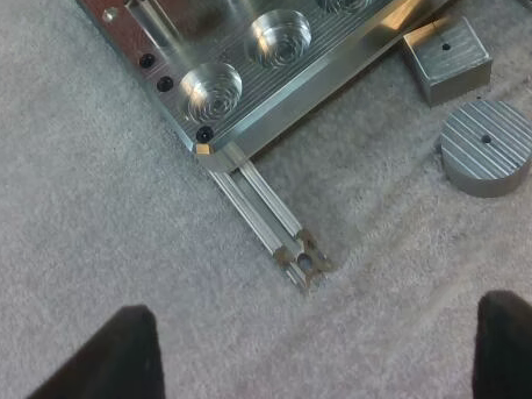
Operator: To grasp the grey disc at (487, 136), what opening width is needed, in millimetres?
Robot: The grey disc at (487, 136): about 47 millimetres.
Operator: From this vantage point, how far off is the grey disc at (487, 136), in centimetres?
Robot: 40 centimetres or so.
